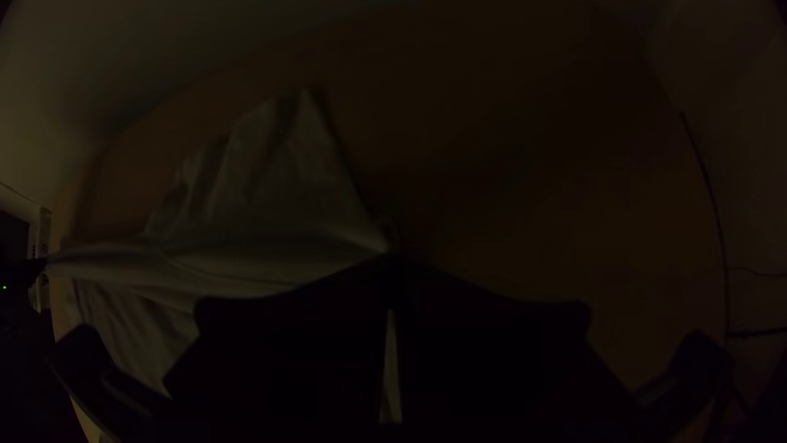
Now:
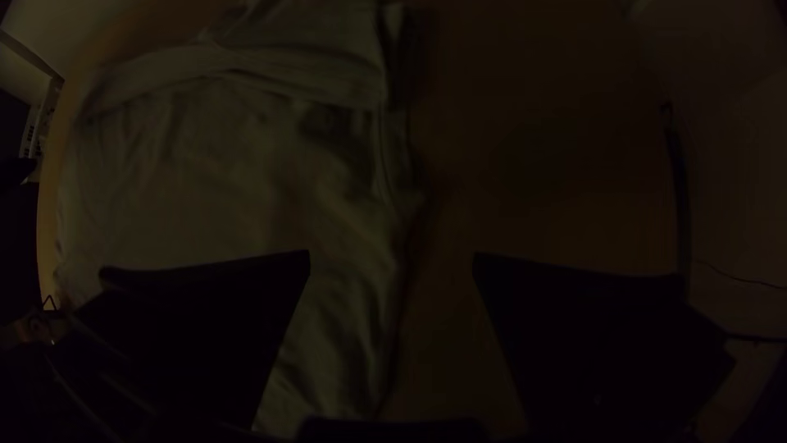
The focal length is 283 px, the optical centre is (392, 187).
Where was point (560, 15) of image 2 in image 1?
[620, 172]
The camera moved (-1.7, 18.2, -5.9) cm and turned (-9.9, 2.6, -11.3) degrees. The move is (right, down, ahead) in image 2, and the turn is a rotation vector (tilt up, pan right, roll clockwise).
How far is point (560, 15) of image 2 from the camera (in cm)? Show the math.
Match in image 1: (620, 172)
Lens distortion: too large to triangulate
Estimated depth ~ 22.6 cm
